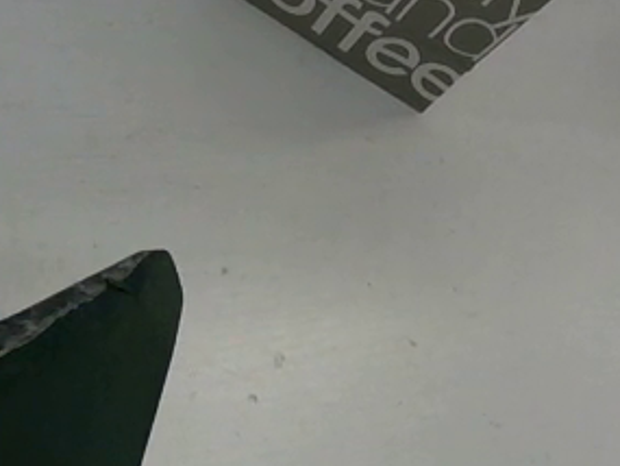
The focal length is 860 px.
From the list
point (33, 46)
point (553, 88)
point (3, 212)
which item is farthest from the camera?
point (553, 88)

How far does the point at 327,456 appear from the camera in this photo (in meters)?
0.373

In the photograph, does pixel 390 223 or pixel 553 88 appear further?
pixel 553 88

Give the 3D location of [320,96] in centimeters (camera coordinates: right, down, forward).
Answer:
(0.6, -6.8, 42.6)

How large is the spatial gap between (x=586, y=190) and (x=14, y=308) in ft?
0.986

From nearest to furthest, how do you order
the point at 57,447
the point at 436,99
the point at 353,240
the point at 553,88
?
1. the point at 57,447
2. the point at 353,240
3. the point at 436,99
4. the point at 553,88

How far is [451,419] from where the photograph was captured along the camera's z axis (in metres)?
0.400

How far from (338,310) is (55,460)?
286 mm

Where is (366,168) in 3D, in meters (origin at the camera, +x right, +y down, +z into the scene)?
(0.029, -0.032, 0.424)

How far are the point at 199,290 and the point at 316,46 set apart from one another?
0.460 feet

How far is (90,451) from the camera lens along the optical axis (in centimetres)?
12.3

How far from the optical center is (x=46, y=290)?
13.98 inches

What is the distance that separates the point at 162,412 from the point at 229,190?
3.96 inches

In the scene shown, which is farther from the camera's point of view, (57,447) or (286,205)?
(286,205)

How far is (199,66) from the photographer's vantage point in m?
0.408

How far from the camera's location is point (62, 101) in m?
0.380

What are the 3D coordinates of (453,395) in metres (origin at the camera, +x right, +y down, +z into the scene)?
(0.068, 0.076, 0.404)

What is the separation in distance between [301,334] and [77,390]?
0.885 ft

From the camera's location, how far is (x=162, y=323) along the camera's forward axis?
0.151 meters

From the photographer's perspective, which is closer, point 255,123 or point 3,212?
point 3,212

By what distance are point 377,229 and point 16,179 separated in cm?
16.0

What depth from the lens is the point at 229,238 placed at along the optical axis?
0.387m

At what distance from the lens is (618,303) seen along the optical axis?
0.456m
